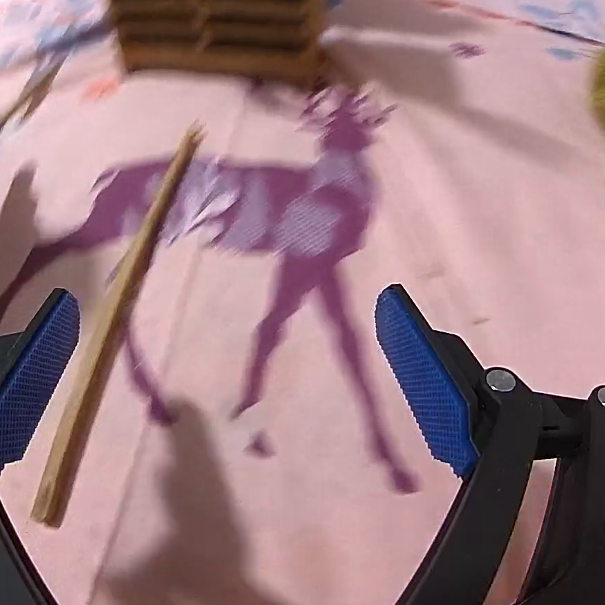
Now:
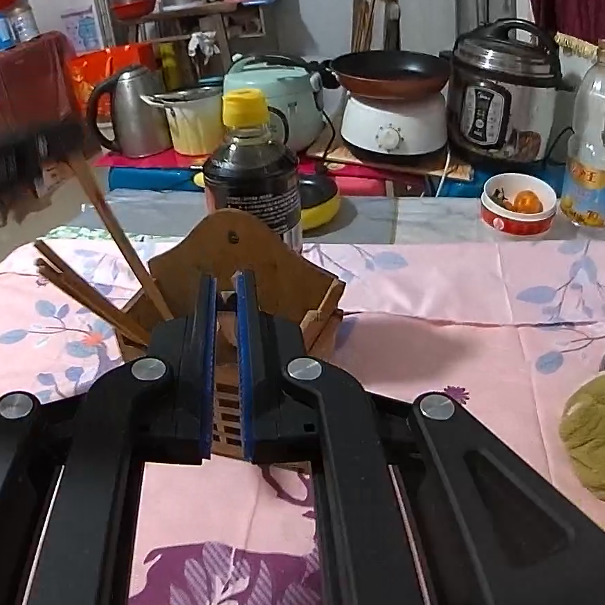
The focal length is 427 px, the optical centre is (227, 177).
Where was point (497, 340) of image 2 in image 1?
[503, 27]
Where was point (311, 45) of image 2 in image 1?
out of view
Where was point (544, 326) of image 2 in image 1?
[551, 31]
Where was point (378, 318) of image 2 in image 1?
out of view
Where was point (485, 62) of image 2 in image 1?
out of view
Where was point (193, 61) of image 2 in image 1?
out of view
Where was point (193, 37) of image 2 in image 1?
out of view
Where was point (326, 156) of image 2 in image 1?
out of view
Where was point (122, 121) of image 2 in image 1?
out of view
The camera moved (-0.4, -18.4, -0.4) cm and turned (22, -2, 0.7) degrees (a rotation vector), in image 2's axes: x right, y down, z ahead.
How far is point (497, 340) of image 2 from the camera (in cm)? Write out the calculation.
In image 1: (503, 27)
Lens distortion: too large to triangulate
Estimated depth ≈ 35.1 cm
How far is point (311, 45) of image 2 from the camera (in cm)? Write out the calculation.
In image 1: out of view, so can't triangulate
Estimated depth ≈ 230.8 cm
